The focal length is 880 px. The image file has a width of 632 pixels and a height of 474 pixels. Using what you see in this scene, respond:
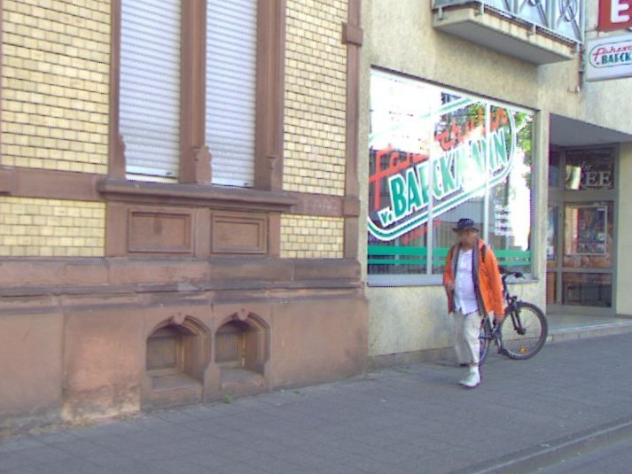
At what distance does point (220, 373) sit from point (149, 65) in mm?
2591

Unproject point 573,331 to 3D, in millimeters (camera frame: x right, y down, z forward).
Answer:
(3646, 1354, 14074)

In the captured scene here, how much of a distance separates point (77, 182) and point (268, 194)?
6.97 feet

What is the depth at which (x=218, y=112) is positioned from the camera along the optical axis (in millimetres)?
7977

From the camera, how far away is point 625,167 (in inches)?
673

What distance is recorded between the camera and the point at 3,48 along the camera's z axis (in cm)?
590

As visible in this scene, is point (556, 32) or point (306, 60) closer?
point (306, 60)

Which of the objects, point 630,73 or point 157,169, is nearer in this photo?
point 157,169

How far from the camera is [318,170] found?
8.87m

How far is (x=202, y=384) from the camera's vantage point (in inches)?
288

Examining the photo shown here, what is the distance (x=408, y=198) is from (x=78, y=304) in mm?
5246

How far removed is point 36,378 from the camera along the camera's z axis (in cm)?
595

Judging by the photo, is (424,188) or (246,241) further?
(424,188)

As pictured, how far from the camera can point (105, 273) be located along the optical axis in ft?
21.6

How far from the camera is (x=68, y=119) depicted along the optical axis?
636 cm

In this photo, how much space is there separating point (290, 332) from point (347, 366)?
97 centimetres

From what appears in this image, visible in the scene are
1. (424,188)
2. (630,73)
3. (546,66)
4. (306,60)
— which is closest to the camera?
(306,60)

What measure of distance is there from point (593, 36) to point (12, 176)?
10531mm

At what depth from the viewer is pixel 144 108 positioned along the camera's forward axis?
7.23m

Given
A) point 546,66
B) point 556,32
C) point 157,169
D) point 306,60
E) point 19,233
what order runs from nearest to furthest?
point 19,233, point 157,169, point 306,60, point 556,32, point 546,66

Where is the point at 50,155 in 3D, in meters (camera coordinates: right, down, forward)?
(-1.93, -0.58, 6.21)

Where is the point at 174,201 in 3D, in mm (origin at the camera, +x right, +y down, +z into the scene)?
(-1178, -286, 7249)

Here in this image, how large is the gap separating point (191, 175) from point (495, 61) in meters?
5.93
